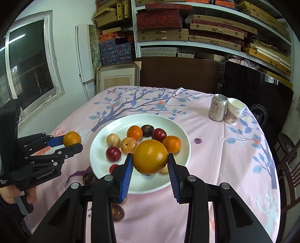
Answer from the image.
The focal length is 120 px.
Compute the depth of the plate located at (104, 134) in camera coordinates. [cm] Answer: Its depth is about 32.7 centimetres.
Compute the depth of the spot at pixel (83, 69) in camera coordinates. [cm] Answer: Its depth is about 116.8 centimetres.
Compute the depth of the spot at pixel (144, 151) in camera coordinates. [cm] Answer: Its depth is about 11.1 centimetres.
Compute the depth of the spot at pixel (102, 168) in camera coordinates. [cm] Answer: Its depth is about 24.7 centimetres.
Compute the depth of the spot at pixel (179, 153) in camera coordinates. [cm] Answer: Its depth is about 27.3 centimetres.
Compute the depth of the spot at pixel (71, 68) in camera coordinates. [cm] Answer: Its depth is about 100.2 centimetres.
